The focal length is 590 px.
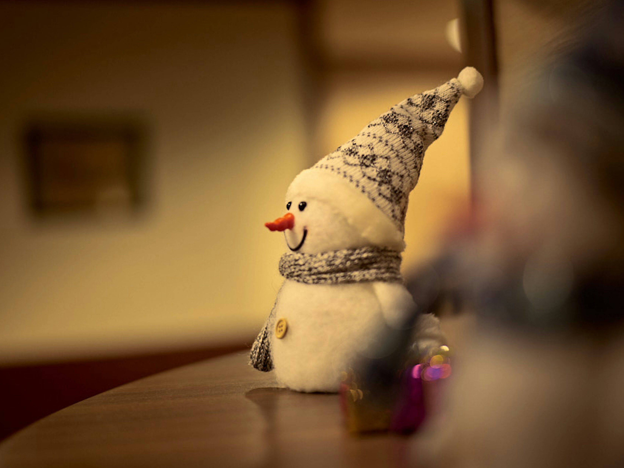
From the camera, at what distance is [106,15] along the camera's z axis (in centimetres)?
307

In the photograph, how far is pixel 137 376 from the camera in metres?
2.21

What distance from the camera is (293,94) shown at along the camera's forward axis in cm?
327

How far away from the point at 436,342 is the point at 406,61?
2.50 m

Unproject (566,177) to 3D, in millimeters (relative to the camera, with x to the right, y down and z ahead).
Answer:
(117, -26, 272)

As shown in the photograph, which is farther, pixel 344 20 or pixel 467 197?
pixel 344 20

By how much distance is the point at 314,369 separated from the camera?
52 centimetres

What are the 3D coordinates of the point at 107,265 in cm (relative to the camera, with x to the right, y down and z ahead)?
(-105, 16, 305)

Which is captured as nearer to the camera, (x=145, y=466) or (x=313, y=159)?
(x=145, y=466)

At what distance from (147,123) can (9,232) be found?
0.88 meters

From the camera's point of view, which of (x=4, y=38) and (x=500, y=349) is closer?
(x=500, y=349)

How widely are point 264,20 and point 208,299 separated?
154cm

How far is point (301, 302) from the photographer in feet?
1.71

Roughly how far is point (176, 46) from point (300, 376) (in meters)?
2.93

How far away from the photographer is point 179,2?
3124 millimetres

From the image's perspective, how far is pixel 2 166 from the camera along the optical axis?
2969 millimetres

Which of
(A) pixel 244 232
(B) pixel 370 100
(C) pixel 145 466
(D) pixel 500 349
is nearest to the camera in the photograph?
(D) pixel 500 349

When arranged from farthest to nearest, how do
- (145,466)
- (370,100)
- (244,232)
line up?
(244,232), (370,100), (145,466)

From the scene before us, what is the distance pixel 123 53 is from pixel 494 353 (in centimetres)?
318

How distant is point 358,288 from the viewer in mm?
511

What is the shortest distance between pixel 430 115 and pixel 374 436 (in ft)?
0.96

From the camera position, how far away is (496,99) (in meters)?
0.64

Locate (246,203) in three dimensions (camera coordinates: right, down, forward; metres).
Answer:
(-0.35, -0.16, 3.19)
